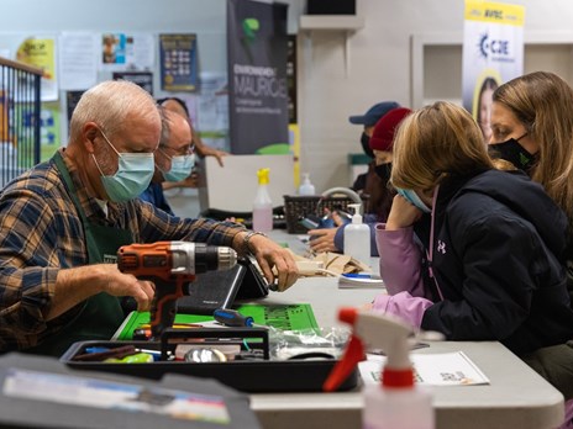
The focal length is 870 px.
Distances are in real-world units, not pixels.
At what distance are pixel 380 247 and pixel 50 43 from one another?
15.2ft

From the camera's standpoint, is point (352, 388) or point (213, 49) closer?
point (352, 388)

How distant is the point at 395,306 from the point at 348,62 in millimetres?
4878

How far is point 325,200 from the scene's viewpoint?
4.27 m

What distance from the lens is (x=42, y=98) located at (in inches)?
245

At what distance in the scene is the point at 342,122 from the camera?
21.6 ft

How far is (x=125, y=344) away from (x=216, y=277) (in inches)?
38.9

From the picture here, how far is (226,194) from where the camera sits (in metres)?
4.85

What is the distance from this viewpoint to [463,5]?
6594 mm

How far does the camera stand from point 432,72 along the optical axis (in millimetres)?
6741

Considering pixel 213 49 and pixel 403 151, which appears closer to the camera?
pixel 403 151

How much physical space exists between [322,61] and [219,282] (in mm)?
4403

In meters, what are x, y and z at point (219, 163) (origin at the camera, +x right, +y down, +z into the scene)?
(-0.38, -0.29, 4.87)

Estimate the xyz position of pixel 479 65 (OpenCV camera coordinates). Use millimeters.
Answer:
(1286, -991, 5800)

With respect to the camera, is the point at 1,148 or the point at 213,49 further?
the point at 213,49

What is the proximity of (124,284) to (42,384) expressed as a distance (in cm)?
85

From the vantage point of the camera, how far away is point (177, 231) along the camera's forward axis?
2.54 meters

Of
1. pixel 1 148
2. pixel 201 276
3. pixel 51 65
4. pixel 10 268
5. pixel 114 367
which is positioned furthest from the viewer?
pixel 51 65

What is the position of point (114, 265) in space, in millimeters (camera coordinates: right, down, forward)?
(-339, 101, 1710)

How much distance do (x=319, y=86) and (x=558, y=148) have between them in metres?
4.41

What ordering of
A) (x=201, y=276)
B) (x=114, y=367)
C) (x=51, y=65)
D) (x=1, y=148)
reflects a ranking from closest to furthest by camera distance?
(x=114, y=367), (x=201, y=276), (x=1, y=148), (x=51, y=65)

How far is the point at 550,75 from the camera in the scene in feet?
7.50

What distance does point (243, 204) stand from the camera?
4831 mm
